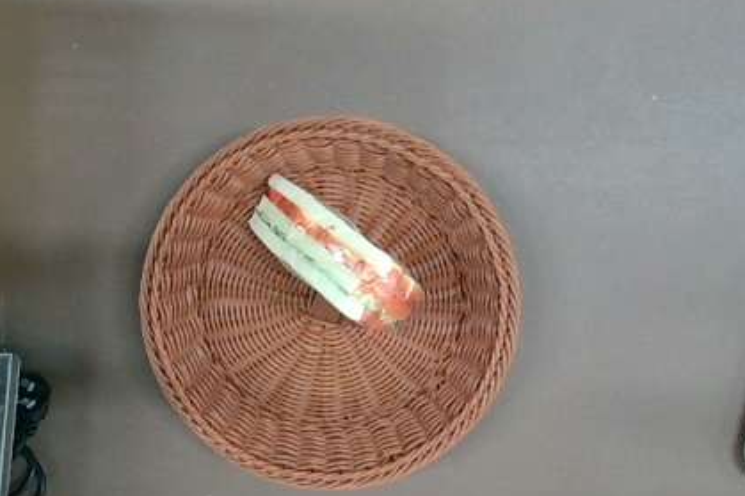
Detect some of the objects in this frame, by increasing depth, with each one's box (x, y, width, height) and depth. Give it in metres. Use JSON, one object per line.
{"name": "wrapped sandwich", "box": [249, 174, 174, 155], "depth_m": 0.457}
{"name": "wicker basket", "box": [140, 117, 379, 372], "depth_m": 0.587}

